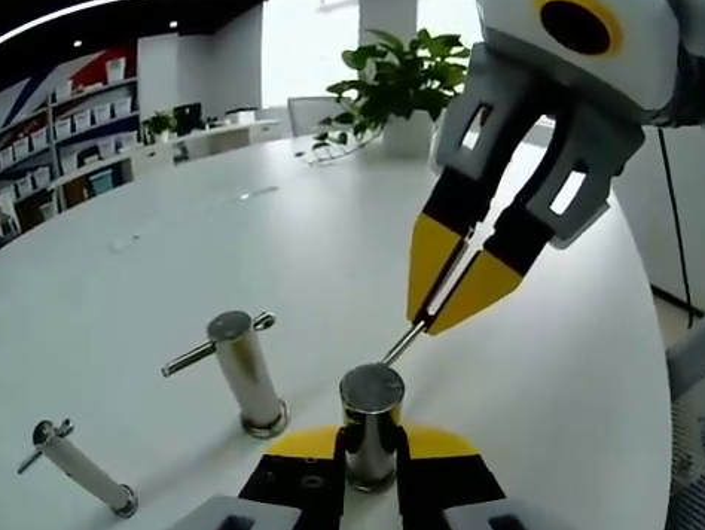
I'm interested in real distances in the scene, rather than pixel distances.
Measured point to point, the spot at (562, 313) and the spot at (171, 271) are 36.6 cm apart.
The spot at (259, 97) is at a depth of 392.7 cm.
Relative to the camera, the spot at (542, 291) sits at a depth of 24.7 cm.
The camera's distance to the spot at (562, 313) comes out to 21.7 cm.
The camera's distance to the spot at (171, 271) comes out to 28.4 cm.
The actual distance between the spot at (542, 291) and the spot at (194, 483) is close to 29.5 cm.
